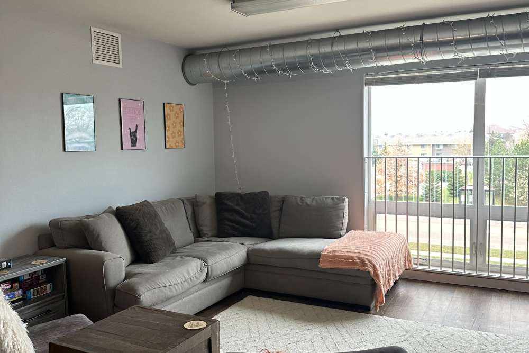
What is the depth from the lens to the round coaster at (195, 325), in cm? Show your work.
Edges: (183, 326), (207, 324)
Physical size across the view ≈ 11.2 cm
Apparent size = √((207 − 183)² + (326 − 324)²) = 24 px
Focal length ≈ 470 px
Depth = focal length × physical size / apparent size = 470 × 11.2 / 24 = 219.3 cm
